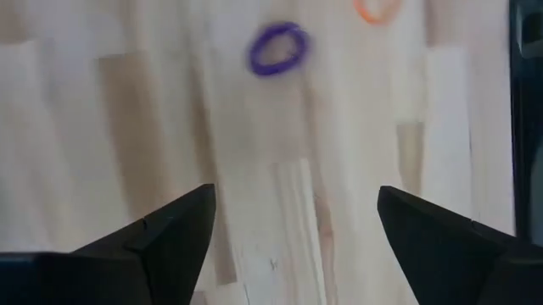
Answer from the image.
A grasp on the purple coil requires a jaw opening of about 5.6 centimeters.
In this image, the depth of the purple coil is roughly 25.2 centimeters.
